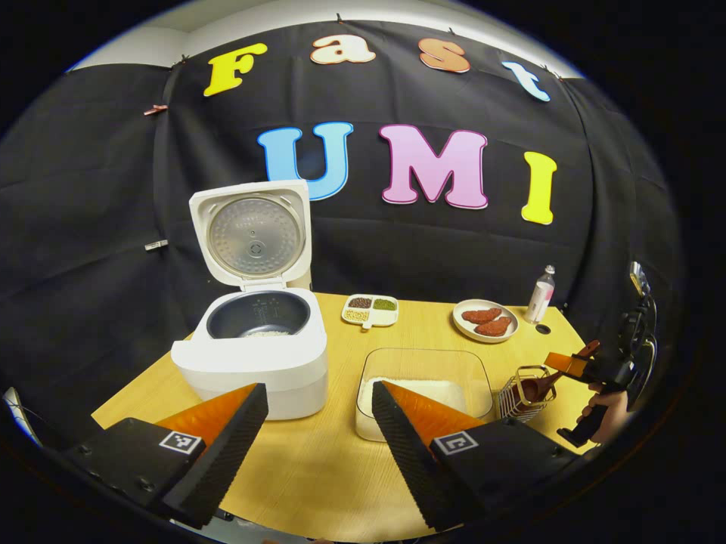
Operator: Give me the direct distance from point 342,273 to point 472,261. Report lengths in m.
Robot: 0.43
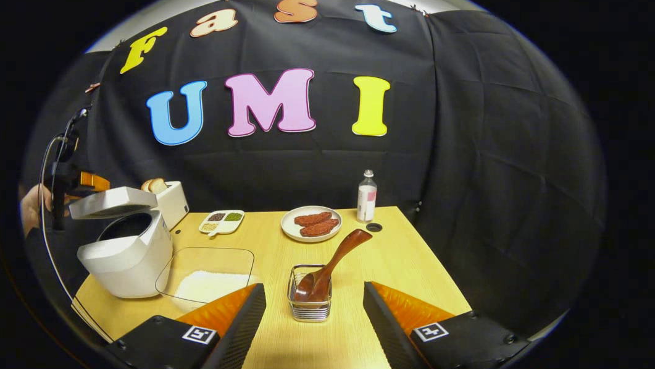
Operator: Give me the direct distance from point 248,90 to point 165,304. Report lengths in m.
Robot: 0.86
